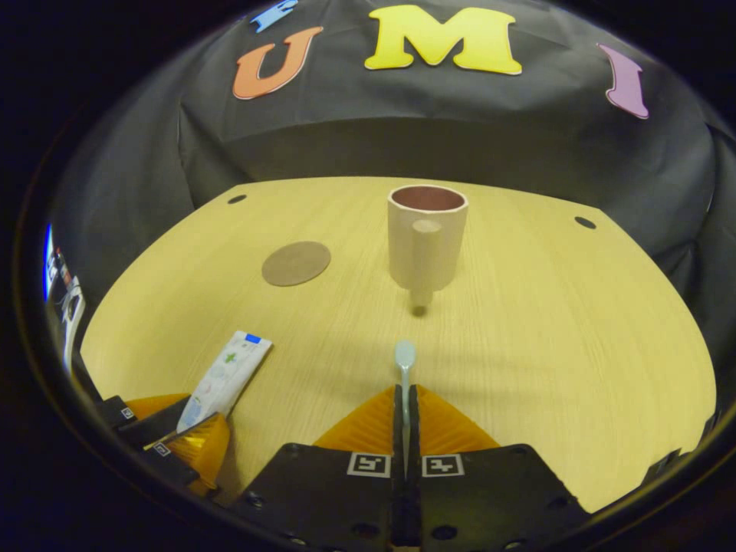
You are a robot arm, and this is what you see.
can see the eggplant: Nope.
